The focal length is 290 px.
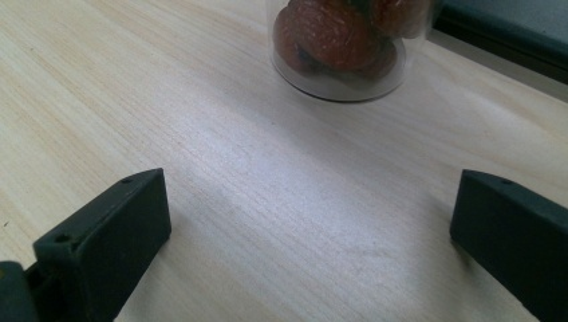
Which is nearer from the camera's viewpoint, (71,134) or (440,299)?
(440,299)

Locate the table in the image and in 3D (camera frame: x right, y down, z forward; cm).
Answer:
(133,101), at (-6.3, -2.5, 12.2)

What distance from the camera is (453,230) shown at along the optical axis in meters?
0.093

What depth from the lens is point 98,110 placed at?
12.0 cm

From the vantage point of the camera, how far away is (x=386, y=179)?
0.344 feet

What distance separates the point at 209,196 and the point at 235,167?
14mm

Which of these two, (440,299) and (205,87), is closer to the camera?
(440,299)

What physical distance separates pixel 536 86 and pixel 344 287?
12.0cm

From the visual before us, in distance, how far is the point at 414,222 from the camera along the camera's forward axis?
0.098m

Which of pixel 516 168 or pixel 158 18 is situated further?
pixel 158 18

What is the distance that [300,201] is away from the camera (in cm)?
10.1

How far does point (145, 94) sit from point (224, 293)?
87mm

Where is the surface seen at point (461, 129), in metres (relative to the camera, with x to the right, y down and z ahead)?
(0.070, -0.012, 0.114)

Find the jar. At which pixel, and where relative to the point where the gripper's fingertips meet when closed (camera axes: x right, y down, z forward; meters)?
(344, 46), offset (0.012, -0.045, -0.014)

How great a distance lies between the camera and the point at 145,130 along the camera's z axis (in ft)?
0.377

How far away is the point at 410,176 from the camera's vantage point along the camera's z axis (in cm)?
10.5

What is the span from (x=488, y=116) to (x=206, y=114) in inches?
4.50

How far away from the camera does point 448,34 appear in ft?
0.455

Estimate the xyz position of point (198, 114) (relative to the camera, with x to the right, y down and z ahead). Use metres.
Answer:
(-0.034, -0.019, 0.118)
